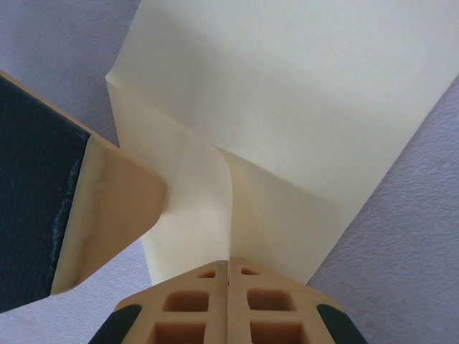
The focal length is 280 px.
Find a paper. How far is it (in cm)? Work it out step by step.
Location: (273, 110)
Opposite edges: (120, 141), (407, 141)
Size in the image = 407 - 120 = 287 px
Actual size ≈ 9.4 cm
Distance = focal length · actual size / size in the image = 280 · 9.4 / 287 = 9.2 cm
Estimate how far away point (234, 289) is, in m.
0.070
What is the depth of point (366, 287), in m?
0.081
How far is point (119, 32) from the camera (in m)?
0.104
